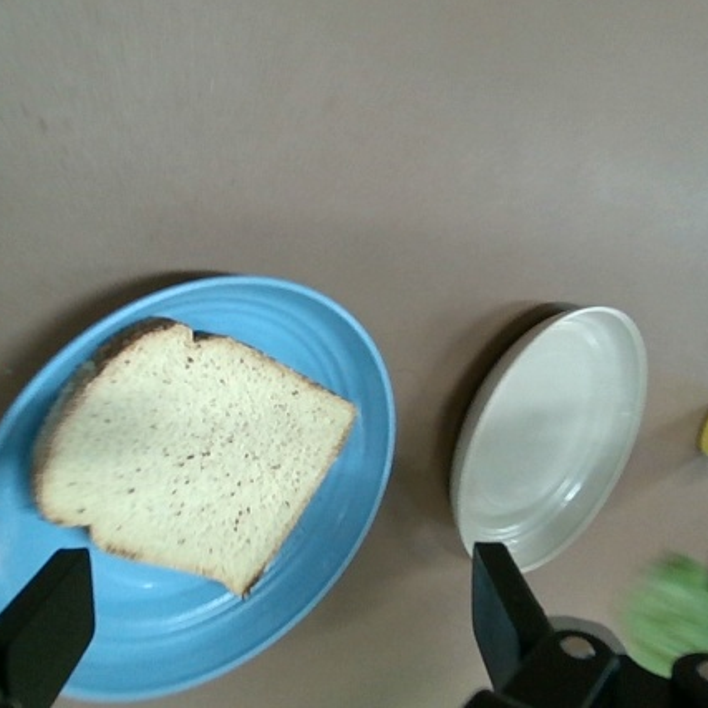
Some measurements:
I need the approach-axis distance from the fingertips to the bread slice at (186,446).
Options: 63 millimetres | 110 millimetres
110 millimetres
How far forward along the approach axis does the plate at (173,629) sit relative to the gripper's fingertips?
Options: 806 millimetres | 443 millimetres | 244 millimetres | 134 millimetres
134 millimetres
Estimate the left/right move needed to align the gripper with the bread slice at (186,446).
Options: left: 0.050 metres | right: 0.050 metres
left: 0.050 metres
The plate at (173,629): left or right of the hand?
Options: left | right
left
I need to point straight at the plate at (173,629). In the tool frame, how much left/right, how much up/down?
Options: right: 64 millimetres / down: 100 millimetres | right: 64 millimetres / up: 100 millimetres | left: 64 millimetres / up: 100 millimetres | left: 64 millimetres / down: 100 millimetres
left: 64 millimetres / down: 100 millimetres
